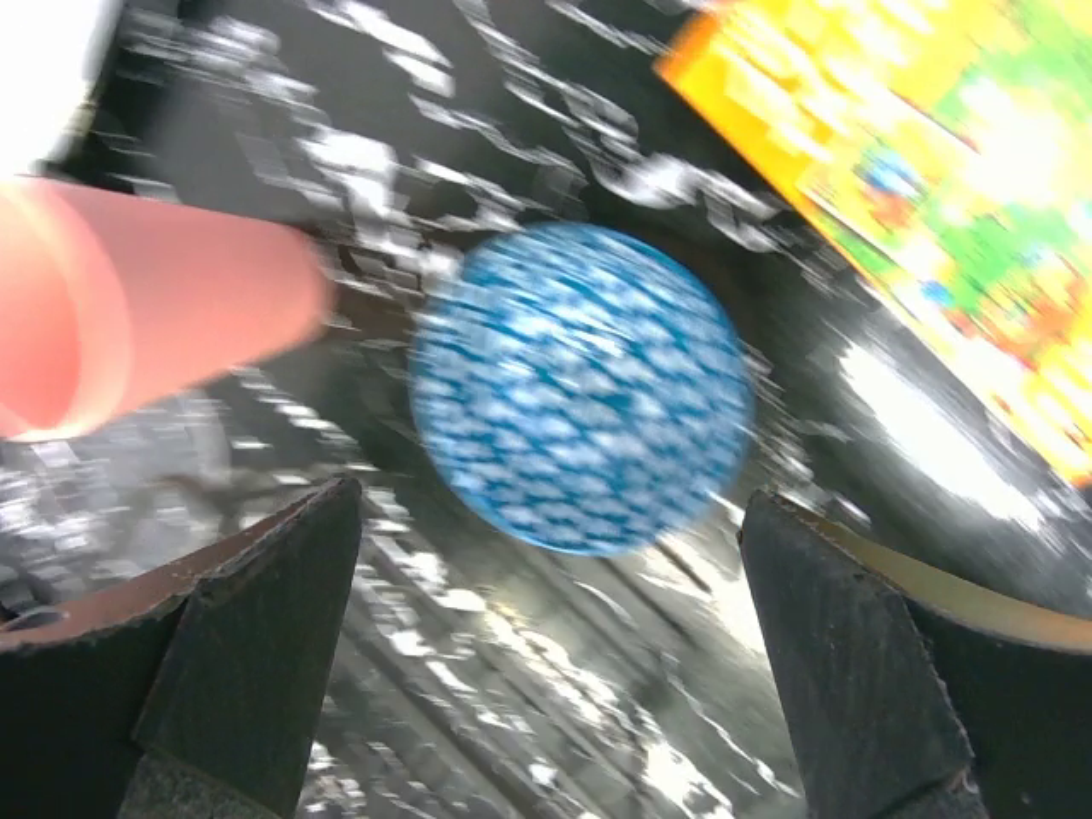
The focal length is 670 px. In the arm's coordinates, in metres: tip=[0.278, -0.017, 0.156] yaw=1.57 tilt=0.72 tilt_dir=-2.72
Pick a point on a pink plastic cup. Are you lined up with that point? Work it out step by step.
Pink plastic cup: at (133, 297)
Spot straight below the gripper: (655, 401)
Offset right in the image ~ -0.150 m
Offset up in the image ~ 0.044 m
Image right, in the arm's axes = (cos(yaw), sin(yaw)) = (cos(1.57), sin(1.57)) = (0.001, 1.000)
Image up, in the arm's axes = (-sin(yaw), cos(yaw)) = (-1.000, 0.001)
Move = offset right * image right + offset up * image up = -0.150 * (0.001, 1.000) + 0.044 * (-1.000, 0.001) = (-0.044, -0.150) m
Target = tip + move = (0.278, -0.017) + (-0.044, -0.150) = (0.234, -0.167) m
Length of the move = sqrt((-0.044)**2 + (-0.150)**2) = 0.156 m
Lined up (within 0.02 m)? 0.156 >= 0.02, so no
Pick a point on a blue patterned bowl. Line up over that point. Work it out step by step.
Blue patterned bowl: at (582, 391)
Spot straight below the gripper: (655, 401)
Offset right in the image ~ -0.028 m
Offset up in the image ~ 0.003 m
Image right, in the arm's axes = (cos(yaw), sin(yaw)) = (cos(1.57), sin(1.57)) = (0.001, 1.000)
Image up, in the arm's axes = (-sin(yaw), cos(yaw)) = (-1.000, 0.001)
Move = offset right * image right + offset up * image up = -0.028 * (0.001, 1.000) + 0.003 * (-1.000, 0.001) = (-0.003, -0.028) m
Target = tip + move = (0.278, -0.017) + (-0.003, -0.028) = (0.275, -0.045) m
Length of the move = sqrt((-0.003)**2 + (-0.028)**2) = 0.028 m
Lined up already (within 0.02 m)? 0.028 >= 0.02, so no
